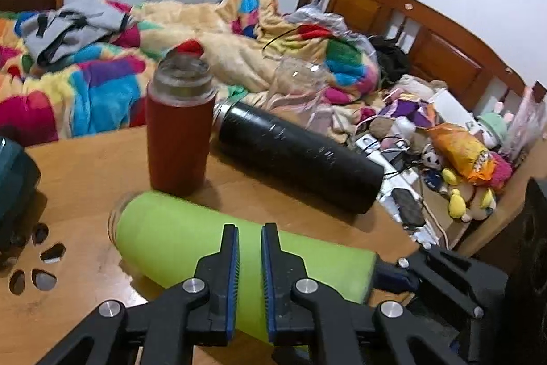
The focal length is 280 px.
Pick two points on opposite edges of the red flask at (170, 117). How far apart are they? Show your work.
Physical size ~ 5.6 cm
Opposite edges: (146, 115), (212, 123)
Apparent size = sqrt((212 - 146)**2 + (123 - 115)**2) = 66 px
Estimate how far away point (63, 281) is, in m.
0.17
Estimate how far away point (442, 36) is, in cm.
89.8
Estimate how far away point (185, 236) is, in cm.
14.7
